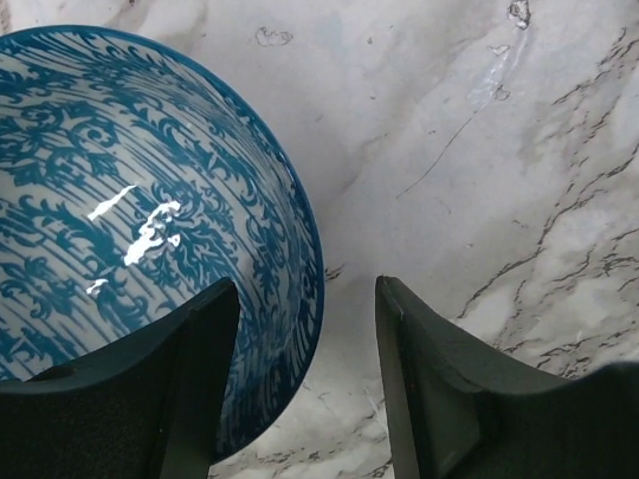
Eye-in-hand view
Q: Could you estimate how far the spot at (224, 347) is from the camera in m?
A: 0.12 m.
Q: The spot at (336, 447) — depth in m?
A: 0.18 m.
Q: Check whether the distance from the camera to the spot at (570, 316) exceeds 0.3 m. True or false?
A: False.
